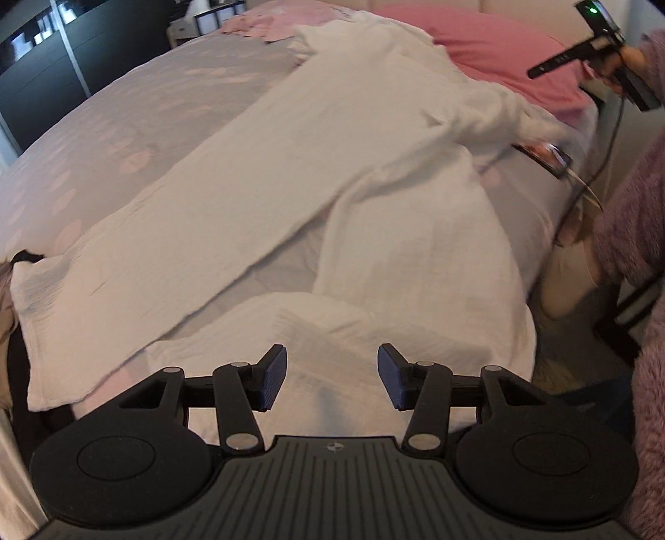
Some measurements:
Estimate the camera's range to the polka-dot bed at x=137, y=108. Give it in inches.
24.7 in.
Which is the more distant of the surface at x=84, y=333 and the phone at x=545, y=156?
The phone at x=545, y=156.
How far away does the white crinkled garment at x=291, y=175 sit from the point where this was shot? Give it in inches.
14.1 in.
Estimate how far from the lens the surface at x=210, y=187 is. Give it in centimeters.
36.2 cm.
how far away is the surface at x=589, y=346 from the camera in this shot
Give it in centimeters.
63.1 cm.
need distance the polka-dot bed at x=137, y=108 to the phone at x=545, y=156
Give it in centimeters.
92.2 cm.
